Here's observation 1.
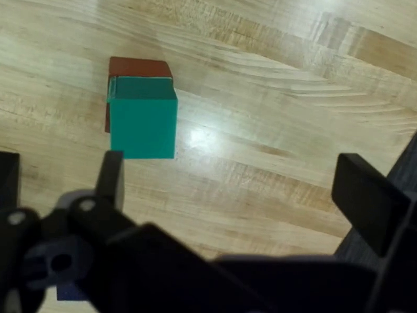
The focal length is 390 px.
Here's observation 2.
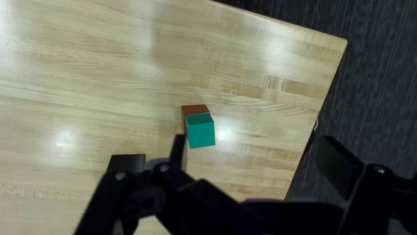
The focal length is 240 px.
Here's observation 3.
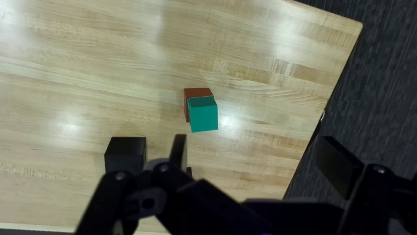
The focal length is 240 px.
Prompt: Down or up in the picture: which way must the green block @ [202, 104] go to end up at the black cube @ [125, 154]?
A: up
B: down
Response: B

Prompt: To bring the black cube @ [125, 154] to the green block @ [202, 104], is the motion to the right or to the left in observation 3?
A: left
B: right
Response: B

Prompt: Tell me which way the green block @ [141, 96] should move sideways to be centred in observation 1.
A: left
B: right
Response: B

